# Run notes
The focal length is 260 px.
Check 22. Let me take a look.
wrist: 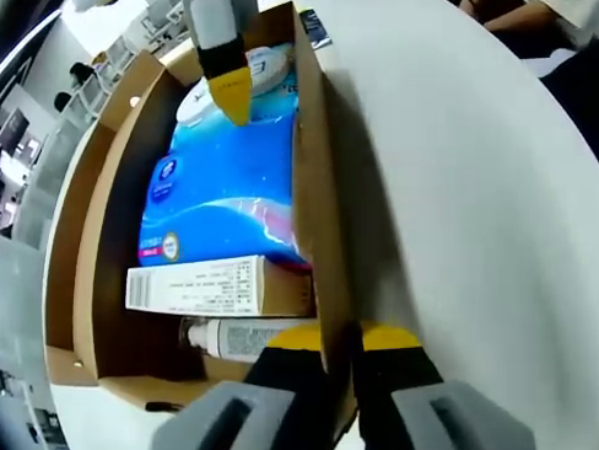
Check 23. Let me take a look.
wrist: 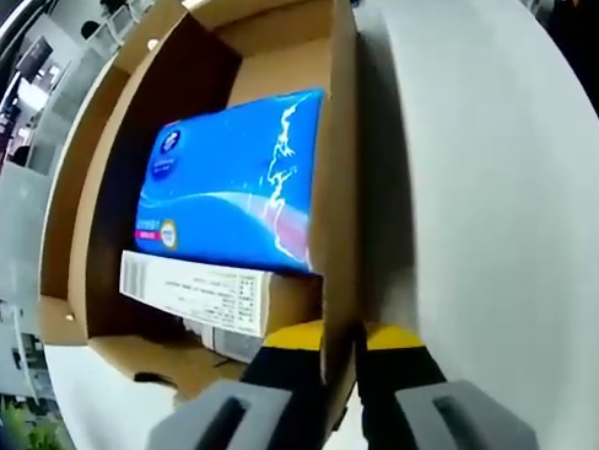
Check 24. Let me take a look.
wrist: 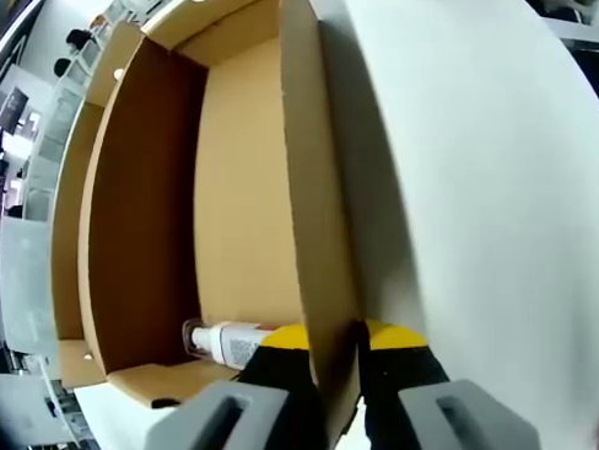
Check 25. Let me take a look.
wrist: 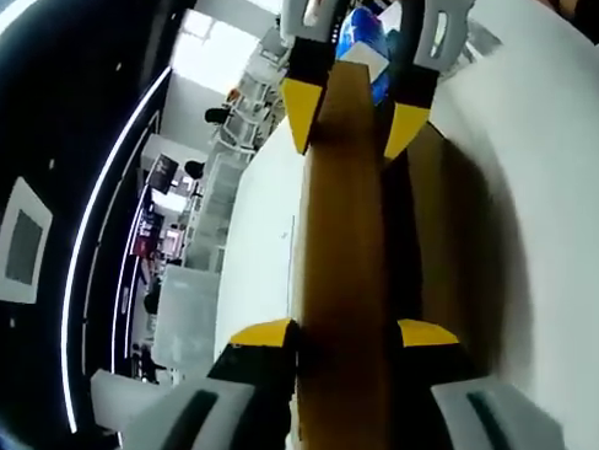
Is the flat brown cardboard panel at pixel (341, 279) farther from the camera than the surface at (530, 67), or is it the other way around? the surface at (530, 67)
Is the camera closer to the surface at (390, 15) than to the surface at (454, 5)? no
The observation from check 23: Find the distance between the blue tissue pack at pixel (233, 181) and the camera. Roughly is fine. around 5 in
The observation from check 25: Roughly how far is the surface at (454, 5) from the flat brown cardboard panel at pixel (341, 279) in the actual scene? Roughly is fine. around 6 in
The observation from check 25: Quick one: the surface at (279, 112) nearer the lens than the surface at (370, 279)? no
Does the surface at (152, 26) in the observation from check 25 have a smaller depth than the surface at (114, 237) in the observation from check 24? no
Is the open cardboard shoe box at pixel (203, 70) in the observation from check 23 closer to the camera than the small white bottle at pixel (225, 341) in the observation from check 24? no
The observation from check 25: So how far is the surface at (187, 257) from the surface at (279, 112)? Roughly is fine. around 117 in
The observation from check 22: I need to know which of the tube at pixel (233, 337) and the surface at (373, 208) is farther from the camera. the surface at (373, 208)
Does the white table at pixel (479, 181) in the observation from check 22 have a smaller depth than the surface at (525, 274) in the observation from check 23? no
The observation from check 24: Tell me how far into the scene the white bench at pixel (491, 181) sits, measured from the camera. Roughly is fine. around 5 in
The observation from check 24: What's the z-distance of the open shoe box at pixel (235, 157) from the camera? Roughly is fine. around 8 in
